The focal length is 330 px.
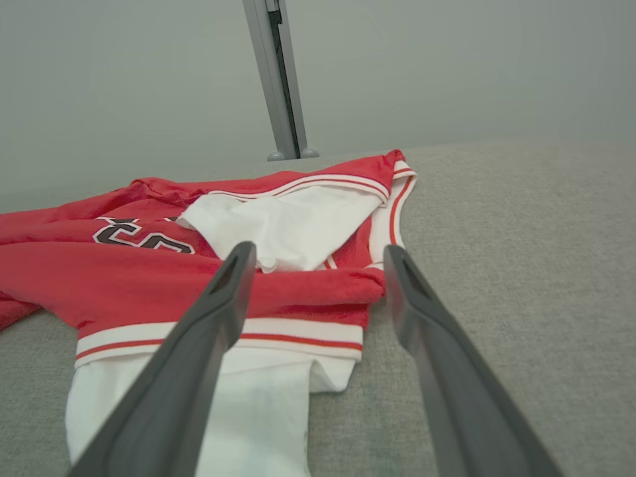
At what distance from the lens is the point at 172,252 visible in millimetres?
217

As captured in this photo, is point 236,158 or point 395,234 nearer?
point 395,234

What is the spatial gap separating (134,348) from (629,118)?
2.753ft

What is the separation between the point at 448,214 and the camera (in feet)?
0.825

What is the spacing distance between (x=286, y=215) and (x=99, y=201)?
0.182 meters

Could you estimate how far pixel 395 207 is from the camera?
260 millimetres

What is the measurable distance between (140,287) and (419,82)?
0.562m

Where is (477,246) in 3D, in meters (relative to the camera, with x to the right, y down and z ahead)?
(0.110, 0.006, 0.221)

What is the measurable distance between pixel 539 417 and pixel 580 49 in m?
0.640

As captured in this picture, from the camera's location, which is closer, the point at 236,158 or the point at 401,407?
the point at 401,407

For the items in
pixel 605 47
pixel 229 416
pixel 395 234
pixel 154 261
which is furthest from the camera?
pixel 605 47

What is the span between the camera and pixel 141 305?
0.192 m

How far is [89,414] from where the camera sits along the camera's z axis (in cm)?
15.3

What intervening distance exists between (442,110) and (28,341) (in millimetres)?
651

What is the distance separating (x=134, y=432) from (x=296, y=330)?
12.1 centimetres

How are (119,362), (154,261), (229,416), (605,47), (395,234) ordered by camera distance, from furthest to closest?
(605,47), (395,234), (154,261), (119,362), (229,416)

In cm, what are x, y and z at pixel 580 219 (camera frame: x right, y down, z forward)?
(19.4, -1.4, 23.1)

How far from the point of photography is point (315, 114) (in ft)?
2.035

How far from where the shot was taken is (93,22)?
0.538 meters

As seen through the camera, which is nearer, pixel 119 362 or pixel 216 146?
pixel 119 362

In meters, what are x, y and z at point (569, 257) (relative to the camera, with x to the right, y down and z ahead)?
(0.164, 0.012, 0.204)

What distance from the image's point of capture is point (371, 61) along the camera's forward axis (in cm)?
55.2

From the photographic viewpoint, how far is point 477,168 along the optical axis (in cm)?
30.7
